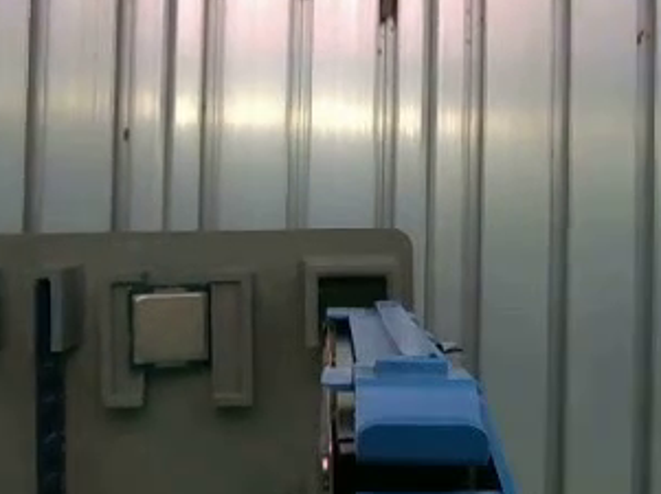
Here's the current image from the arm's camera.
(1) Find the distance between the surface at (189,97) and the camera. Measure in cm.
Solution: 39.7 centimetres
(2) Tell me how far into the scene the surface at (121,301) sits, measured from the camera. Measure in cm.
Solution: 38.1 centimetres
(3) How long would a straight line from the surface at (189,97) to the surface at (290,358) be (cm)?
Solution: 12.7 centimetres
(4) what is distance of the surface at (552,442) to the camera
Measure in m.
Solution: 0.400 metres
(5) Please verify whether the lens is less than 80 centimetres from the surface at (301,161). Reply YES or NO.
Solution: YES
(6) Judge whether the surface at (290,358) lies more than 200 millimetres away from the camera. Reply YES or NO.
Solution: YES
